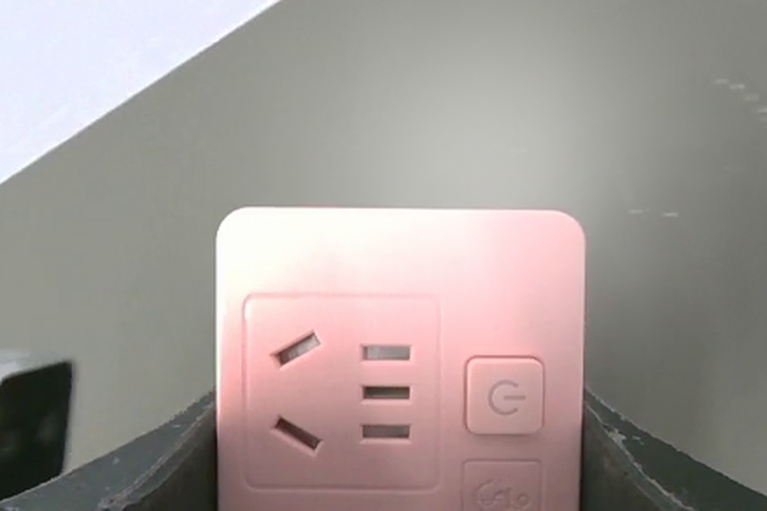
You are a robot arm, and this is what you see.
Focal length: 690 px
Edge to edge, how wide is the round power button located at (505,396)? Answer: 1.2cm
